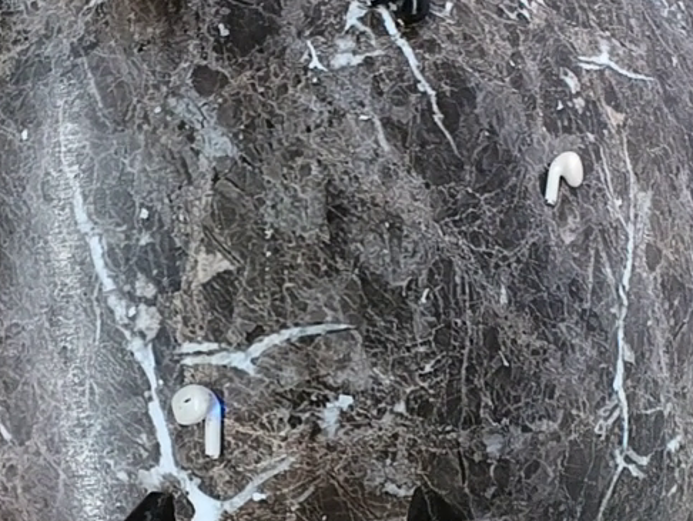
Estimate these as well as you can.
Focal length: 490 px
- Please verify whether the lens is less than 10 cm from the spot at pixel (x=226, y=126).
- No.
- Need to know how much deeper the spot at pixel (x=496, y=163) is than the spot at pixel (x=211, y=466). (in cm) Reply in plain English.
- 4.9 cm farther.
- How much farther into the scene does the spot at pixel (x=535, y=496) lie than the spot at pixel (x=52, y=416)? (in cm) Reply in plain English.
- It's 4.5 cm farther away.
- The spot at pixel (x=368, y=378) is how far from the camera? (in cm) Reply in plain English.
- That's 20.2 cm.
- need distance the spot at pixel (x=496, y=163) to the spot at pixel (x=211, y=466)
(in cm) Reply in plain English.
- Somewhere around 19.0 cm.
